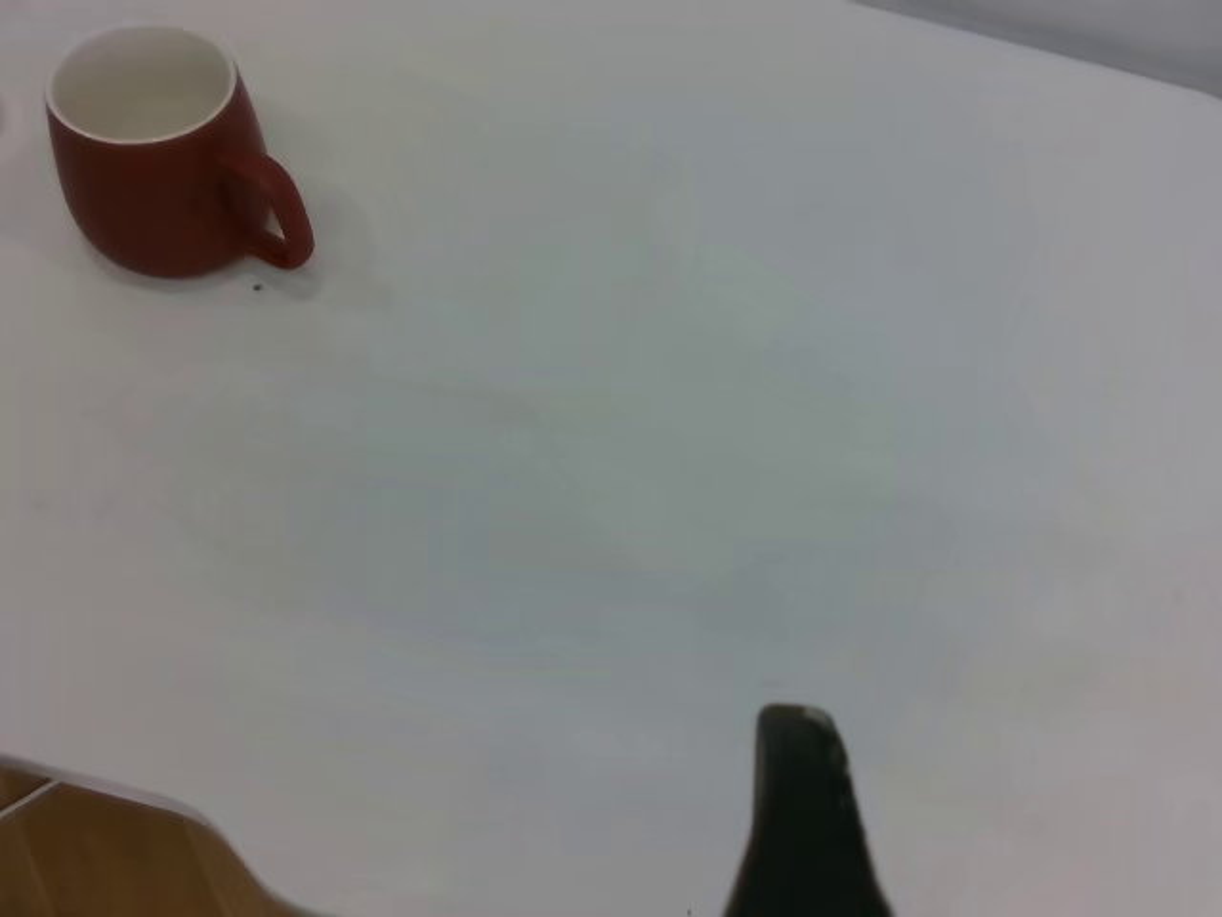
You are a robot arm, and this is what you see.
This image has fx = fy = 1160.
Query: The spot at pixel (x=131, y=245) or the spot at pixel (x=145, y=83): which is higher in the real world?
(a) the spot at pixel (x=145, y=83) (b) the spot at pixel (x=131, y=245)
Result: (a)
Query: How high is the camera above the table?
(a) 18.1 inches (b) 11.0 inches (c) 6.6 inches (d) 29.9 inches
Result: (a)
